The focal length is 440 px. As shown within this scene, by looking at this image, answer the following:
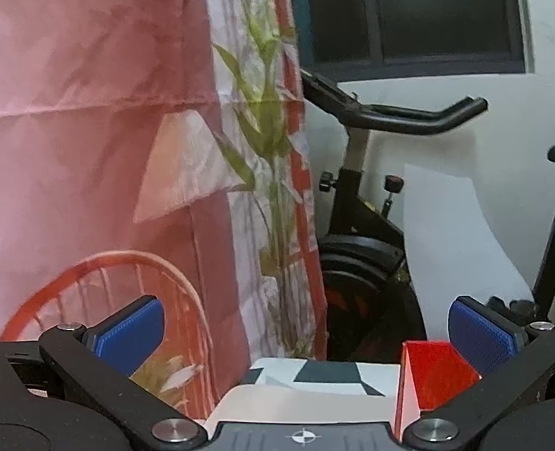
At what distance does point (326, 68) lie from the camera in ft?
4.806

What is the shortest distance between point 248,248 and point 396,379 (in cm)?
33.0

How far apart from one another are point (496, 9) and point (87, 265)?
1.440m

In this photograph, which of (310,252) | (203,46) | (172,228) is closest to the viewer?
(172,228)

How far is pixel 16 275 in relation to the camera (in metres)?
0.320

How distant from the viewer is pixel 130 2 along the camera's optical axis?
437mm

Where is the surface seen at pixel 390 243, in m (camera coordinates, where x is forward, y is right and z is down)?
(1.128, 0.294, 0.049)

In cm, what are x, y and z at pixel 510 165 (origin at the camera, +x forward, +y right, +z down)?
(120.8, 70.9, -17.6)

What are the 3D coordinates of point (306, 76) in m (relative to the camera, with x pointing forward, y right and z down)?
(1.047, 0.070, -0.367)

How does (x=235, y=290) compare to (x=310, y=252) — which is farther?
(x=310, y=252)

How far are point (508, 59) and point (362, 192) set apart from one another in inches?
26.90

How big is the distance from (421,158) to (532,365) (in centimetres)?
130.9

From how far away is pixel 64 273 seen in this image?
37.3 centimetres

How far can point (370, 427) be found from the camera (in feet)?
0.208

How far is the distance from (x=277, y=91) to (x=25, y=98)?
59.3 cm

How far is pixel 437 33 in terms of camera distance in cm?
131.6

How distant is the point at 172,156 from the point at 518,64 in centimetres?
117.0

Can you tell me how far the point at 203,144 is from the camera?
1.984 feet

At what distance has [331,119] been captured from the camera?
1168 millimetres

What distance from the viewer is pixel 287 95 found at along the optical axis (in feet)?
2.925

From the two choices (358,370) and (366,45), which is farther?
(366,45)

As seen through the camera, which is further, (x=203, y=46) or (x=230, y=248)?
(x=230, y=248)

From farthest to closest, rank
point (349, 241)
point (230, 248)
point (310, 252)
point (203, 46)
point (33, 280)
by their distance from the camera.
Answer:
point (349, 241) > point (310, 252) > point (230, 248) > point (203, 46) > point (33, 280)
